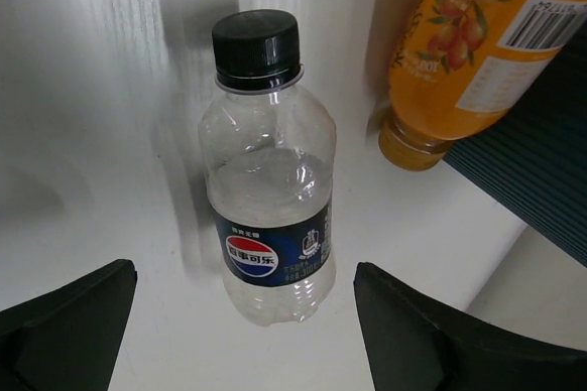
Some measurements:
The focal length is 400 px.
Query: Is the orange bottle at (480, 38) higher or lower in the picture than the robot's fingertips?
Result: In the picture, the orange bottle at (480, 38) appears higher than the robot's fingertips.
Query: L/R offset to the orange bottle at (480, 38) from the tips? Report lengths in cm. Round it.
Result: Maybe 9cm to the right.
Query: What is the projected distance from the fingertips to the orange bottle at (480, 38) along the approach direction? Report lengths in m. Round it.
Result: 0.07m ahead.
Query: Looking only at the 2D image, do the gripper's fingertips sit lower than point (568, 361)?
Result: No.
